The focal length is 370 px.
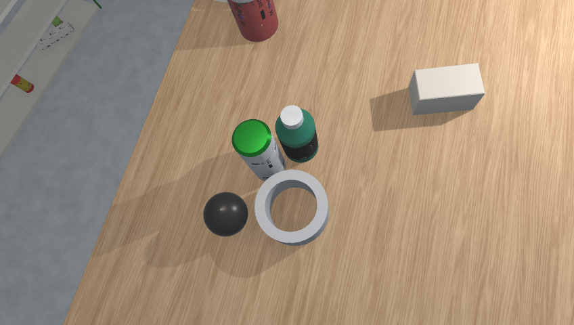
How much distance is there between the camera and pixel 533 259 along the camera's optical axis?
1.670 ft

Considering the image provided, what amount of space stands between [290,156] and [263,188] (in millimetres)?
72

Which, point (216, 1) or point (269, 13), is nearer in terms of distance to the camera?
point (269, 13)

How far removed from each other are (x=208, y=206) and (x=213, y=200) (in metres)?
0.012

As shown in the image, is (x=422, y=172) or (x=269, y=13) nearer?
(x=422, y=172)

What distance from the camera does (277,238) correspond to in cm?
52.0

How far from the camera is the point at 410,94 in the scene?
0.599 metres

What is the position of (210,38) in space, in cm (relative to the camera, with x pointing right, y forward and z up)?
(-14.4, 70.0, 23.5)

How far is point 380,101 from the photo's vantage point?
612mm

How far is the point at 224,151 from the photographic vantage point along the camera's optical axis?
24.60 inches

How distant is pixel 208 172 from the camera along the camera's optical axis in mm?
617

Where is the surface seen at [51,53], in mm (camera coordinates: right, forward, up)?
(-1145, 1792, 531)

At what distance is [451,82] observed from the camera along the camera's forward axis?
545mm

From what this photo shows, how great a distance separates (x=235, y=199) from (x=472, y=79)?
1.274 feet

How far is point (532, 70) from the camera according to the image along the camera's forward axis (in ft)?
1.937

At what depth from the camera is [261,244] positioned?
56.9 centimetres

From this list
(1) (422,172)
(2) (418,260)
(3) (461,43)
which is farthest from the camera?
(3) (461,43)

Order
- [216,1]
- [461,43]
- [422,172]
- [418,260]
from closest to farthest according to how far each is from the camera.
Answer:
[418,260] < [422,172] < [461,43] < [216,1]

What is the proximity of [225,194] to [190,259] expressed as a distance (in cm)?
12.5

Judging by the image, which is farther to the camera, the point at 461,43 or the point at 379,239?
the point at 461,43

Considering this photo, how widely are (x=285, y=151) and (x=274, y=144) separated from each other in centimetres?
7.1

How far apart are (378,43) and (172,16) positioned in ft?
4.673

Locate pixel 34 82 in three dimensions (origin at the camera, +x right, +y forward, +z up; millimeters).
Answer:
(-1197, 1752, 381)
